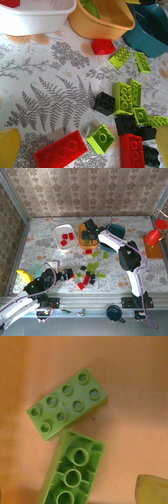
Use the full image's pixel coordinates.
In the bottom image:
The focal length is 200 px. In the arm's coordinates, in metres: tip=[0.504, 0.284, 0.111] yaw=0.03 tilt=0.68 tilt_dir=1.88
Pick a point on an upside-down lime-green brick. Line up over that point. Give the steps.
Upside-down lime-green brick: at (70, 479)
Going straight down, the gripper lands at: (84, 473)
Error right in the image ≈ -0.010 m
Error up in the image ≈ -0.005 m
Image right, in the arm's axes = (cos(yaw), sin(yaw)) = (cos(0.03), sin(0.03)) = (1.000, 0.030)
Image up, in the arm's axes = (-sin(yaw), cos(yaw)) = (-0.030, 1.000)
Move = error right × image right + error up × image up = -0.010 × (1.000, 0.030) + (-0.005) × (-0.030, 1.000) = (-0.010, -0.005) m
Goal = tip + move = (0.504, 0.284) + (-0.010, -0.005) = (0.494, 0.279) m
Distance to move = √((-0.010)² + (-0.005)²) = 0.011 m
Lined up before the move (within 0.02 m)? 0.011 < 0.02, so yes
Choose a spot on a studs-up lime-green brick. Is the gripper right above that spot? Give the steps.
Studs-up lime-green brick: at (68, 411)
Going straight down, the gripper lands at: (84, 473)
Error right in the image ≈ -0.012 m
Error up in the image ≈ 0.047 m
Image right, in the arm's axes = (cos(yaw), sin(yaw)) = (cos(0.03), sin(0.03)) = (1.000, 0.030)
Image up, in the arm's axes = (-sin(yaw), cos(yaw)) = (-0.030, 1.000)
Move = error right × image right + error up × image up = -0.012 × (1.000, 0.030) + 0.047 × (-0.030, 1.000) = (-0.013, 0.047) m
Goal = tip + move = (0.504, 0.284) + (-0.013, 0.047) = (0.491, 0.331) m
Distance to move = √((-0.013)² + 0.047²) = 0.049 m
Lined up (within 0.02 m)? 0.049 ≥ 0.02, so no
